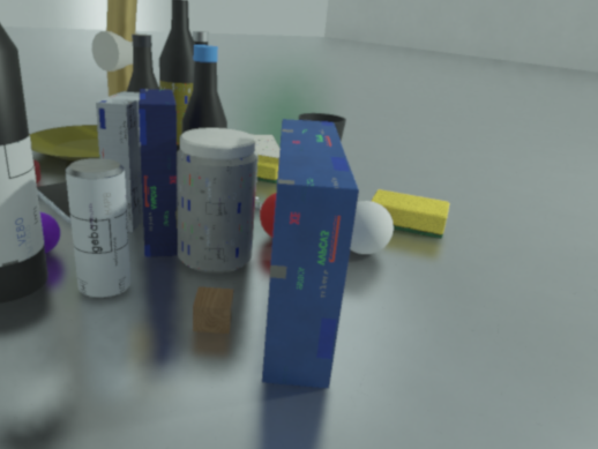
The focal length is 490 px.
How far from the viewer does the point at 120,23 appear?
42.21 inches

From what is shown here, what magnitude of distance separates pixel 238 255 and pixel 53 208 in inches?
12.10

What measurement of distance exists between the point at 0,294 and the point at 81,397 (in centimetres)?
16.9

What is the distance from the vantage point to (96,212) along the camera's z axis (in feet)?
1.457

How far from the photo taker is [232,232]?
0.536m

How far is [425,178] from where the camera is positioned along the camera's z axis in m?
0.966

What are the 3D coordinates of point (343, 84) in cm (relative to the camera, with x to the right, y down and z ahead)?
(18.4, -59.1, 212.3)

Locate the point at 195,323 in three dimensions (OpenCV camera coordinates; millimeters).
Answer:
(-96, 92, 449)

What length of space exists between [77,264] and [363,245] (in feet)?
1.068

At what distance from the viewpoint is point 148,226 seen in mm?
559

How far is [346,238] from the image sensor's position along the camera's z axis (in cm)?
34.9

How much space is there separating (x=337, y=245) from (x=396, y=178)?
0.628m

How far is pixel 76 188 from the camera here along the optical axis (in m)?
0.435

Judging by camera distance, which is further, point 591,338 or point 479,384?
point 591,338

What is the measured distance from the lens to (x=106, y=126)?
577 mm
